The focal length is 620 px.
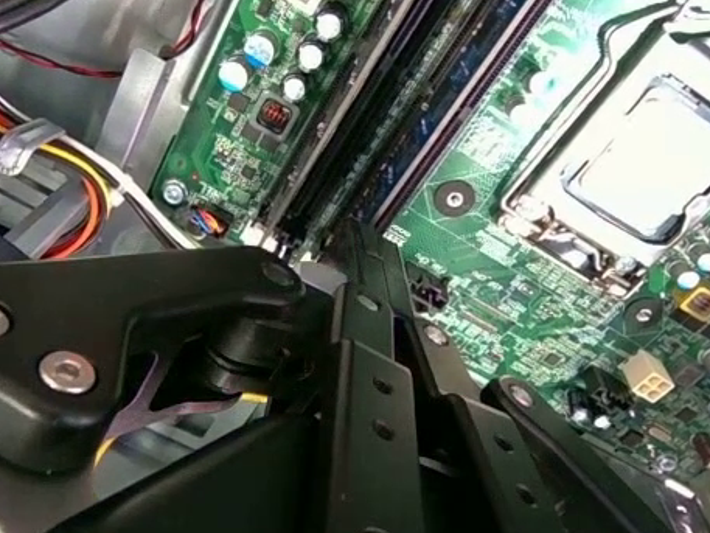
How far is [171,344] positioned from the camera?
0.324 ft

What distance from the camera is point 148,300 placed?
0.09 metres

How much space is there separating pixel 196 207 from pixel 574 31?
0.12 m

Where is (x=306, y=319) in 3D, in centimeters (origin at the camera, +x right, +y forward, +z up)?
(-0.9, 11.9, -1.0)

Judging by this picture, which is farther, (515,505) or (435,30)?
(435,30)

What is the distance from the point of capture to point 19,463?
0.07 m

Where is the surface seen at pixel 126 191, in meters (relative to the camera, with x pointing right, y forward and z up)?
(-0.067, 0.177, 0.022)

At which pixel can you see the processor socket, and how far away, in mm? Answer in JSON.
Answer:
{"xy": [651, 159], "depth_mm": 174}

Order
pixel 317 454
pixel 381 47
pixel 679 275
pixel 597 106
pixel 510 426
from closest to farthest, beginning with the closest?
1. pixel 317 454
2. pixel 510 426
3. pixel 381 47
4. pixel 597 106
5. pixel 679 275

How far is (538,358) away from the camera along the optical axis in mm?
216

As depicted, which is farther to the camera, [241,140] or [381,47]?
[241,140]

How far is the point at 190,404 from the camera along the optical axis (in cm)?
11.4

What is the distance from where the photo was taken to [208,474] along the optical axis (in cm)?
7.2

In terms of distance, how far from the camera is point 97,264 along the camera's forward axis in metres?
0.09

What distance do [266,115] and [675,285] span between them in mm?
136

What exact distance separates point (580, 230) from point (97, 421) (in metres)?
0.15

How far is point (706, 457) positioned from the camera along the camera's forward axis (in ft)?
0.74

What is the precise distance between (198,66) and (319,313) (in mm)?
96
